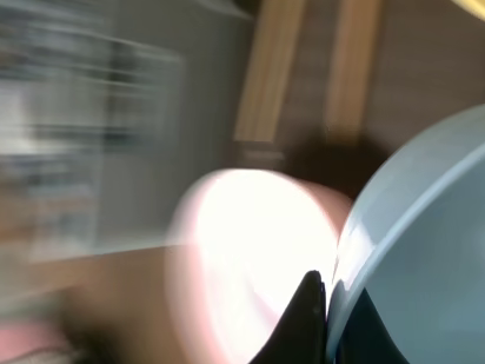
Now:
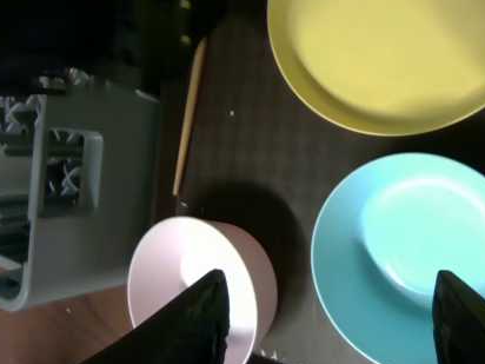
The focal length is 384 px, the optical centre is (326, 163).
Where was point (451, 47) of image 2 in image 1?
out of view
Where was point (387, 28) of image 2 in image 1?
out of view
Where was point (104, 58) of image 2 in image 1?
moved
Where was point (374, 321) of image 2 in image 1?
out of view
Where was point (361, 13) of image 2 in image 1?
out of view
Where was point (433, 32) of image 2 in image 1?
out of view
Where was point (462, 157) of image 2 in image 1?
out of view
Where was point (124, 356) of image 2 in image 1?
on the gripper
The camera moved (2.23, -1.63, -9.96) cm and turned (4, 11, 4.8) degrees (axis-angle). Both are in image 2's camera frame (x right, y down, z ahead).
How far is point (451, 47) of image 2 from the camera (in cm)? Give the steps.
Same point in image 1: out of view, so can't triangulate
Depth ≈ 23.8 cm
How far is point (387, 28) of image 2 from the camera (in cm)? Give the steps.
Same point in image 1: out of view, so can't triangulate
Depth ≈ 25.5 cm
